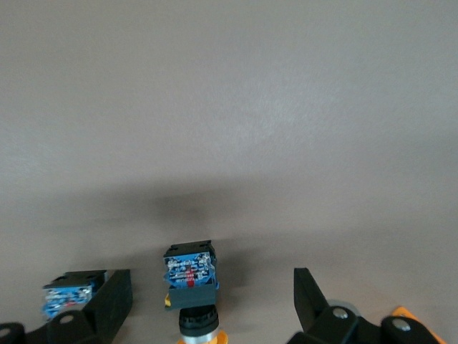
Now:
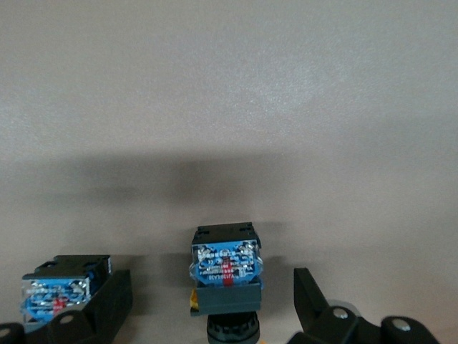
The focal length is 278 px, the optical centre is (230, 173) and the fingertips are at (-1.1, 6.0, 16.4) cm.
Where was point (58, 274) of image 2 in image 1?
[68, 284]
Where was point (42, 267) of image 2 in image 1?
[56, 280]
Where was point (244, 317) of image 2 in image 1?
[204, 309]
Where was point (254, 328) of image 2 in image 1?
[212, 318]
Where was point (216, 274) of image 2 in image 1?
[182, 278]
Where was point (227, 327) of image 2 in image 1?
[191, 318]
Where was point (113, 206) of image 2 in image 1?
[107, 232]
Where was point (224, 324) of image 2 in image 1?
[189, 315]
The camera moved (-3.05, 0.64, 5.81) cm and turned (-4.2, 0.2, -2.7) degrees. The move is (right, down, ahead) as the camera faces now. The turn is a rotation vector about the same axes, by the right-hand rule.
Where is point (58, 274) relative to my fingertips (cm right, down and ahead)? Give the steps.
In image 1: (68, 284)
Lens distortion: small
Corrected for the turn = (68, 284) rotated by (4.2, -0.2, 2.7) degrees = (66, 254)
Shift in y = 254 − 274 = -20 px
Pixels from centre = 254 − 173 = 81 px
Depth = (focal length × move down − pixels from centre × move ahead) ÷ shift = (278 × 0.64 − 81 × 5.81) ÷ (-20) = (177.92 − 470.61) ÷ (-20) = -292.69 ÷ (-20) = 14.6 cm
Right of the camera = (x − centre x) × depth ÷ focal length = (58 − 230) × 14.6 ÷ 278 = -9.0 cm
Down from the camera = (y − centre y) × depth ÷ focal length = (274 − 173) × 14.6 ÷ 278 = 5.3 cm
Offset = (right, down, depth) − fingertips = (-9.0, 5.3, 14.6) − (-1.1, 6.0, 16.4) = (-7.9, -0.7, -1.8) cm
Between the fingers? no
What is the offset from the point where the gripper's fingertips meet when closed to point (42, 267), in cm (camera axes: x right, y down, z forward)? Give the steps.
In image 1: (56, 280)
Lens distortion: small
Corrected for the turn = (56, 280) rotated by (4.2, -0.2, 2.7) degrees = (55, 249)
Shift in y = 249 − 267 = -18 px
Pixels from centre = 249 − 173 = 76 px
Depth = (focal length × move down − pixels from centre × move ahead) ÷ shift = (278 × 0.64 − 76 × 5.81) ÷ (-18) = (177.92 − 441.56) ÷ (-18) = -263.64 ÷ (-18) = 14.6 cm
Right of the camera ≈ -10.0 cm
Down from the camera ≈ 5.1 cm
Offset = (right, down, depth) − fingertips = (-10.0, 5.1, 14.6) − (-1.1, 6.0, 16.4) = (-8.9, -0.9, -1.8) cm
Between the fingers? no
